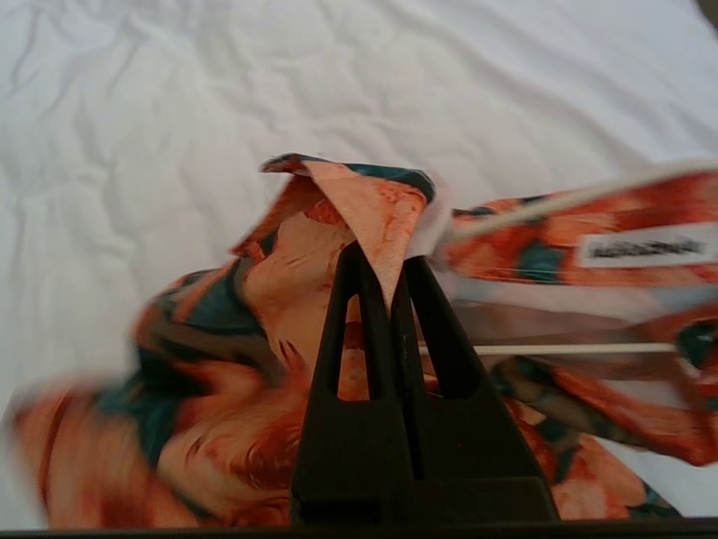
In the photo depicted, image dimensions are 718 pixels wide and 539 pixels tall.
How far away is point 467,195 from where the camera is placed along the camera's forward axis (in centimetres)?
44.2

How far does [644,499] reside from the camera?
1.248ft

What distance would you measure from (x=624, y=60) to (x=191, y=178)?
456 mm

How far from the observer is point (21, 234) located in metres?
0.356

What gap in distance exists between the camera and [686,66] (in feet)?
1.759

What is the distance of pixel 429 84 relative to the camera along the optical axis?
0.467 meters

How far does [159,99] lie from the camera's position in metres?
0.411

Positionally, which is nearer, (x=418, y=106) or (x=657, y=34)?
(x=418, y=106)

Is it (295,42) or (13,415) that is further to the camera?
(295,42)

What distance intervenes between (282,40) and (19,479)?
16.17 inches

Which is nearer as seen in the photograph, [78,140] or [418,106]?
[78,140]

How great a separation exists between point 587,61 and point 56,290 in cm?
53.6

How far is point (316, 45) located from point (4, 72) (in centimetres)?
26.9

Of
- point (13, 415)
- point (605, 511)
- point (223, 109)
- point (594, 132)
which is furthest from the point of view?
point (594, 132)

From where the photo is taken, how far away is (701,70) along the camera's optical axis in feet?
1.772

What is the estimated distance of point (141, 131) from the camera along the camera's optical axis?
398 millimetres

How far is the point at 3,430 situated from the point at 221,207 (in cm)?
21.8

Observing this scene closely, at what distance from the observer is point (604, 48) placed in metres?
0.520

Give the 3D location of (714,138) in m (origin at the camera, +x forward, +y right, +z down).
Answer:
(0.512, 0.362, -0.133)

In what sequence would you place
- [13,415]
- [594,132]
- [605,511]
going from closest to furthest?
[13,415] → [605,511] → [594,132]

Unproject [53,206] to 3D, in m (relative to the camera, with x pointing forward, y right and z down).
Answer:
(0.367, -0.239, -0.049)

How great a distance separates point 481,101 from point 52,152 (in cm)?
38.0

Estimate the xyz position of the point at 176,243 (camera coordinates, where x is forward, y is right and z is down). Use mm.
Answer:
(377, -144, -20)
